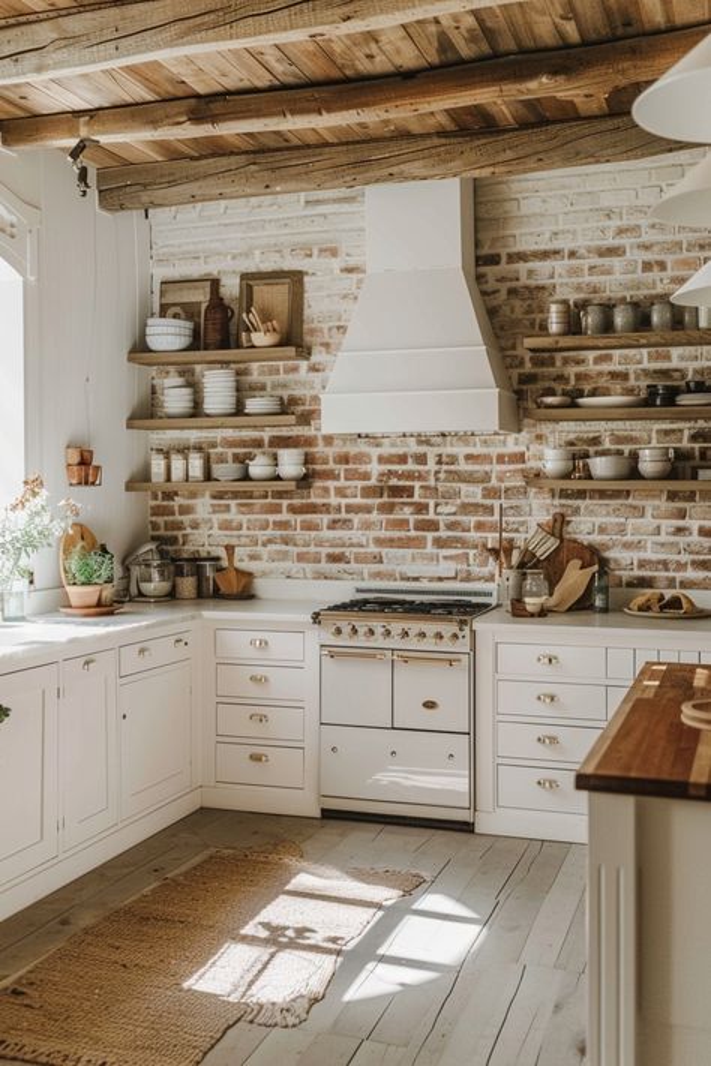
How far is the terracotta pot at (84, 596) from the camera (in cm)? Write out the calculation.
Opposite edges: (65, 589), (103, 589)
Real size: about 16.6 cm
Size in pixels = 103 - 65 = 38 px
Focal length: about 1100 px
Distance from the camera = focal length * real size / size in pixels = 1100 * 16.6 / 38 = 480.5 cm
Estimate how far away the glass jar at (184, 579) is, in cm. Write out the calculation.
Opposite edges: (186, 557), (186, 600)
Real size: about 21.7 cm
Size in pixels = 600 - 557 = 43 px
Distance from the camera = focal length * real size / size in pixels = 1100 * 21.7 / 43 = 555.1 cm
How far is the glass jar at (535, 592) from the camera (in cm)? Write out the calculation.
Opposite edges: (535, 569), (535, 615)
Real size: about 20.5 cm
Size in pixels = 615 - 569 = 46 px
Distance from the camera = focal length * real size / size in pixels = 1100 * 20.5 / 46 = 490.2 cm
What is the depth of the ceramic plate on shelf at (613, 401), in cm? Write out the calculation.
Opposite edges: (575, 402), (643, 401)
Real size: about 29.9 cm
Size in pixels = sqrt((643 - 575)^2 + (402 - 401)^2) = 68 px
Distance from the camera = focal length * real size / size in pixels = 1100 * 29.9 / 68 = 483.7 cm
